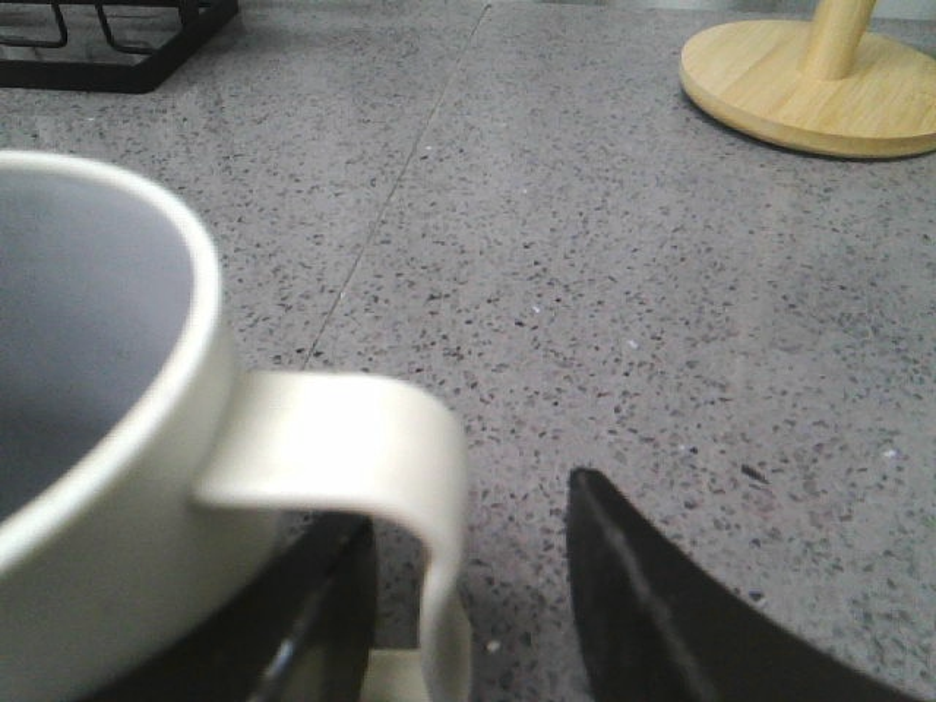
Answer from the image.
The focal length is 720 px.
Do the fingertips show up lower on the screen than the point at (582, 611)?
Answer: No.
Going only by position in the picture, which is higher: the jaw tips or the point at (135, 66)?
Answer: The point at (135, 66).
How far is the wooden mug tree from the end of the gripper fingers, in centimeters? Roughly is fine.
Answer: About 29 cm.
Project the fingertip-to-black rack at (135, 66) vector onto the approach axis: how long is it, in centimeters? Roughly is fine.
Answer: About 26 cm.
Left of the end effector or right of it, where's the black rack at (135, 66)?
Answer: Left.
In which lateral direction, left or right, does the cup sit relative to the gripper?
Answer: Left.
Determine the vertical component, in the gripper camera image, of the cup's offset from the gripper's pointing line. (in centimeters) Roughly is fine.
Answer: 4 cm up.
